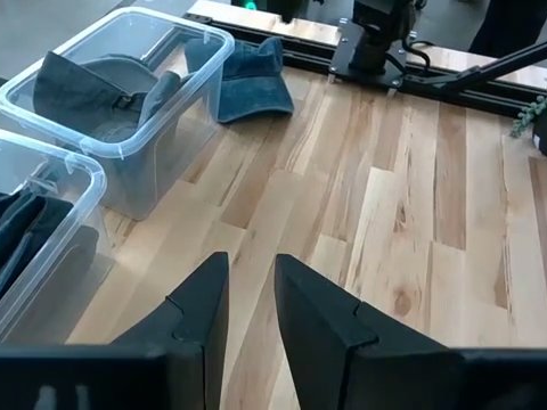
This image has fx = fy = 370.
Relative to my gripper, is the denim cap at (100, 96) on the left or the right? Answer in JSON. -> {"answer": "left"}
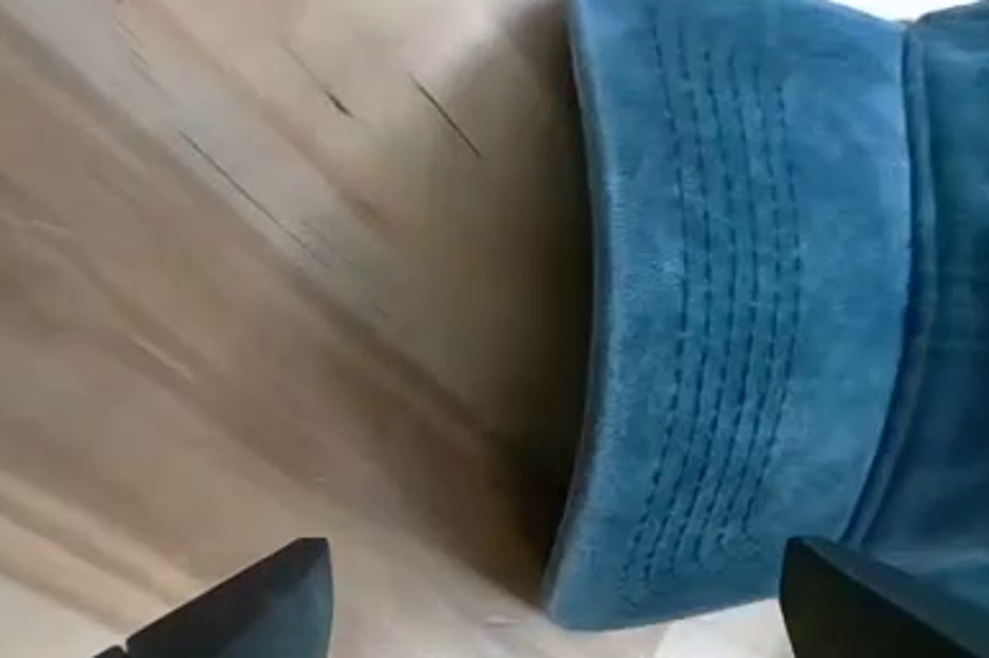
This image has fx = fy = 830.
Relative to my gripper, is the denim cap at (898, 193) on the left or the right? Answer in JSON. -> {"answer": "right"}
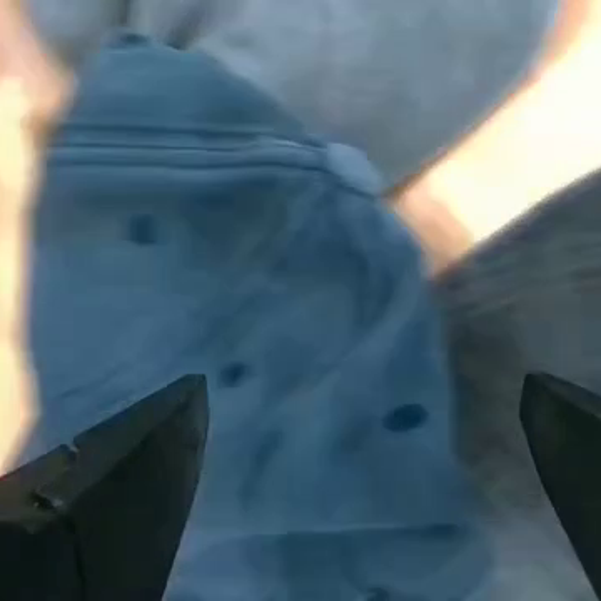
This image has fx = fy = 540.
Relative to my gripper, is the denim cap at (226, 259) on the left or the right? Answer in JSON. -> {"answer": "left"}
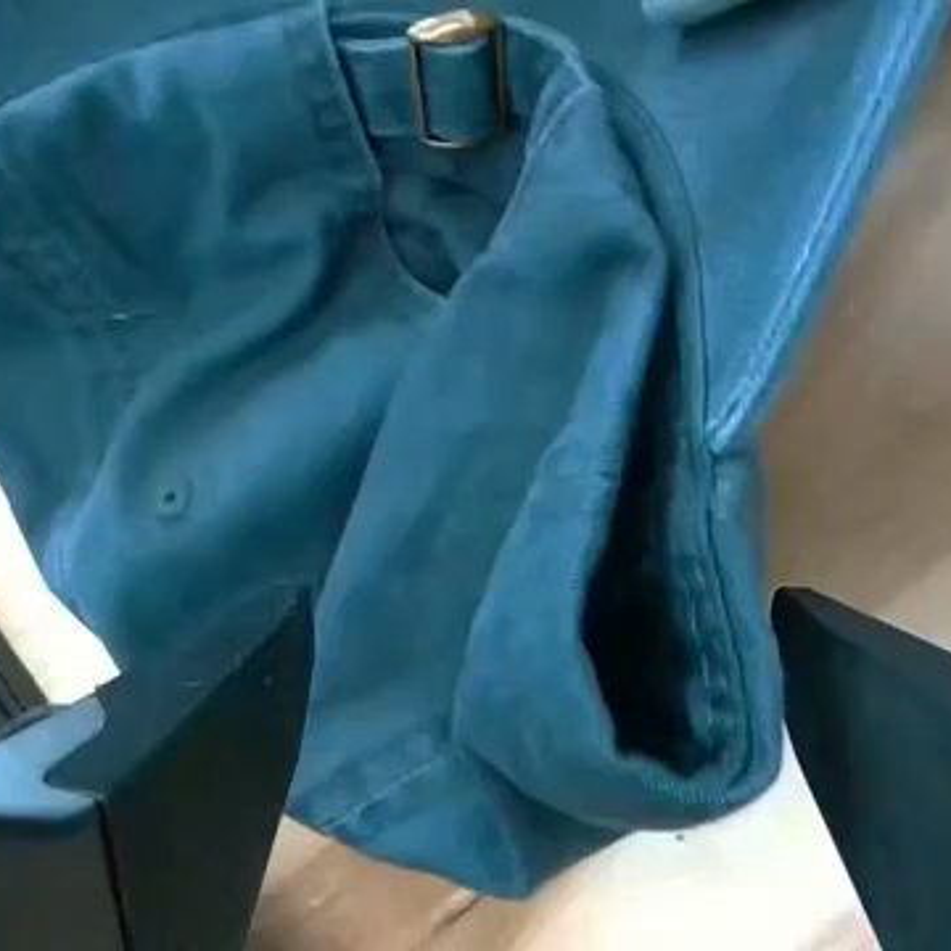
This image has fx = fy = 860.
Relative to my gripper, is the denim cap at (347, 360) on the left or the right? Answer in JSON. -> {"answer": "left"}
